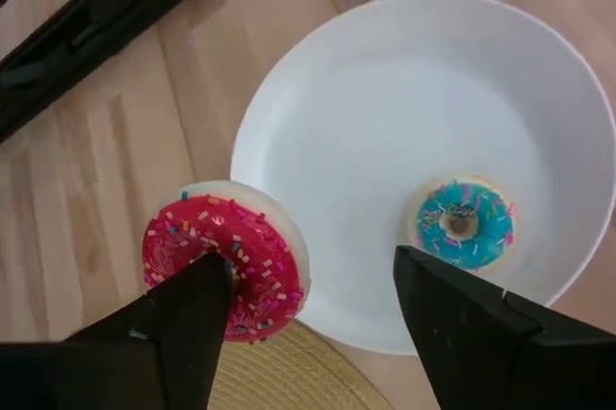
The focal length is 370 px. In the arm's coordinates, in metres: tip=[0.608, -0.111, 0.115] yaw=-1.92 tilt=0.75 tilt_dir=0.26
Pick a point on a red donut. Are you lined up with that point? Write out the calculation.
Red donut: pixel (264, 264)
Going straight down, the gripper lands at: (321, 266)
Offset right in the picture ≈ -0.007 m
Offset up in the picture ≈ -0.001 m
Picture right, in the arm's axes = (cos(yaw), sin(yaw)) = (cos(-1.92), sin(-1.92)) = (-0.342, -0.940)
Picture up, in the arm's axes = (-sin(yaw), cos(yaw)) = (0.940, -0.342)
Move = offset right × picture right + offset up × picture up = -0.007 × (-0.342, -0.940) + (-0.001) × (0.940, -0.342) = (0.001, 0.007) m
Goal = tip + move = (0.608, -0.111) + (0.001, 0.007) = (0.609, -0.104) m
Length of the move = √(0.001² + 0.007²) = 0.007 m
Lined up (within 0.02 m)? 0.007 < 0.02, so yes
